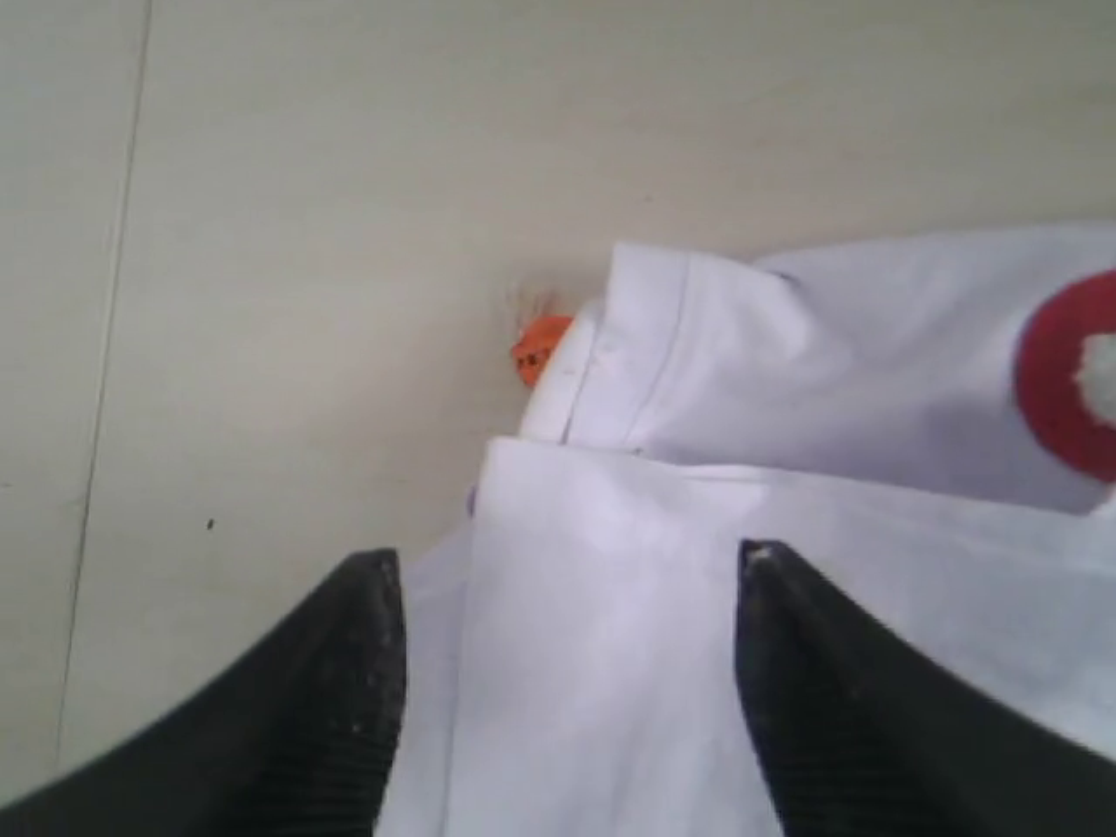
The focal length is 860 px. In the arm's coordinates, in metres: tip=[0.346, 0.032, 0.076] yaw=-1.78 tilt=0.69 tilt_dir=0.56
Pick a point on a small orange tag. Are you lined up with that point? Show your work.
Small orange tag: at (543, 351)
Going straight down, the gripper lands at: (777, 555)
Offset right in the image: about -0.066 m
Offset up in the image: about 0.056 m
Image right, in the arm's axes = (cos(yaw), sin(yaw)) = (cos(-1.78), sin(-1.78)) = (-0.208, -0.978)
Image up, in the arm's axes = (-sin(yaw), cos(yaw)) = (0.978, -0.208)
Move = offset right * image right + offset up * image up = -0.066 * (-0.208, -0.978) + 0.056 * (0.978, -0.208) = (0.068, 0.053) m
Target = tip + move = (0.346, 0.032) + (0.068, 0.053) = (0.414, 0.085) m
Length of the move = sqrt(0.068^2 + 0.053^2) = 0.086 m
Lined up (within 0.02 m)? 0.086 >= 0.02, so no
